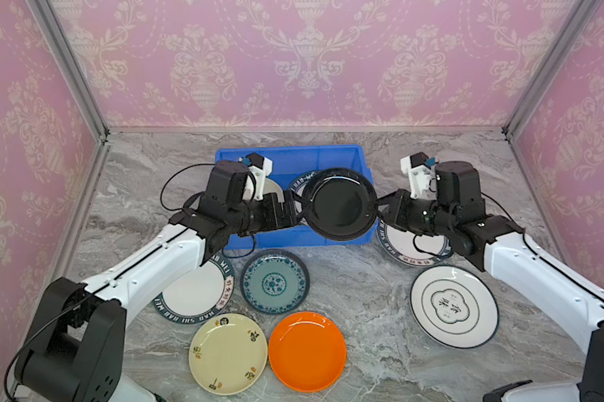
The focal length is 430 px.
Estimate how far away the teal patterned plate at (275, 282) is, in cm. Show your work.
Edge pixels: (260, 311), (290, 252)
Physical size: about 14.2 cm
Apparent size = sqrt((290 - 260)^2 + (311 - 252)^2) = 66 px
Depth = focal length * physical size / apparent size = 430 * 14.2 / 66 = 92.5 cm
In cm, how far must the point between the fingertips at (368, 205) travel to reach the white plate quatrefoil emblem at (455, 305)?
29.2
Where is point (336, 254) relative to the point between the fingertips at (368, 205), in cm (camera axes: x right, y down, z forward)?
-4.8, 12.4, 13.4
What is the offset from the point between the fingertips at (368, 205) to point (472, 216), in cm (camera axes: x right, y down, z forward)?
12.7, 0.4, -18.0
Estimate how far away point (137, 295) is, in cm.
50.6
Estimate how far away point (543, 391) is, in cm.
57.0
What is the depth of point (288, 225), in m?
0.762
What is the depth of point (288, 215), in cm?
76.2
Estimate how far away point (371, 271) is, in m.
0.958
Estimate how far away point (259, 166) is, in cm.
80.1
